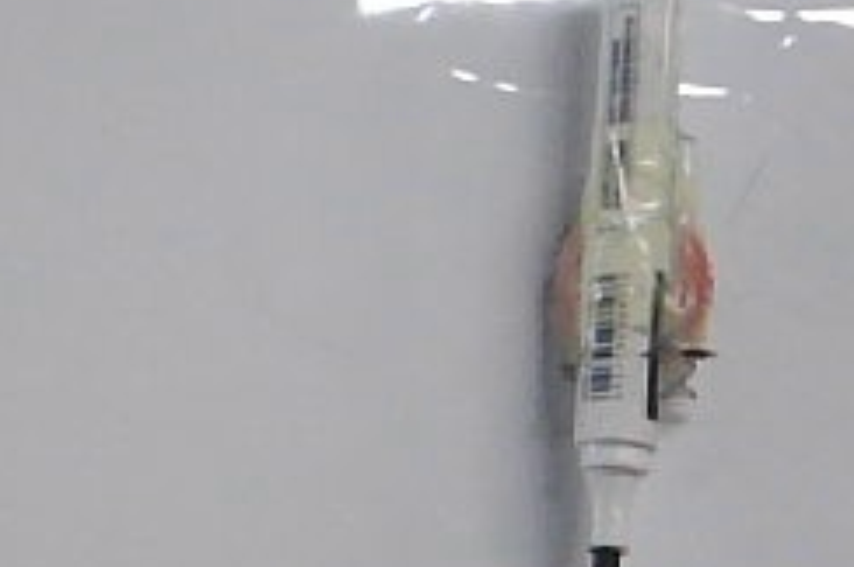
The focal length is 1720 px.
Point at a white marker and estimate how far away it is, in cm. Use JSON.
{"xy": [628, 204], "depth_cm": 33.2}
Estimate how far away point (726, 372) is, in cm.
33.3
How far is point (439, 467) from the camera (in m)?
0.328
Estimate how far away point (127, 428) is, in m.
0.330
